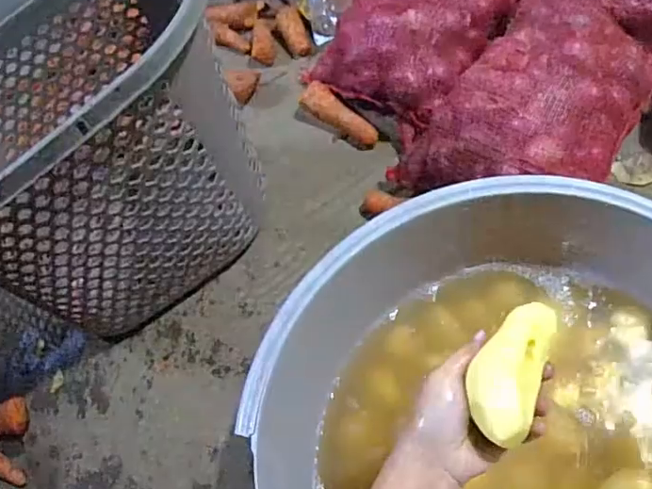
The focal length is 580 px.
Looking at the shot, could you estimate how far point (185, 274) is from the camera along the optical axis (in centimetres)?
79.1

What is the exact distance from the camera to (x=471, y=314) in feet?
2.192

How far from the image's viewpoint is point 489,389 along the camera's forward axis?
362 mm

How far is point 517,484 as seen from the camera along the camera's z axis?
547 millimetres

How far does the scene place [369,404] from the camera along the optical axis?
0.633 meters

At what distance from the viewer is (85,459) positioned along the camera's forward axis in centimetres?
76.9

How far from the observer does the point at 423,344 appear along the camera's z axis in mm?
661

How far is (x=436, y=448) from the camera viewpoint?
0.354 meters
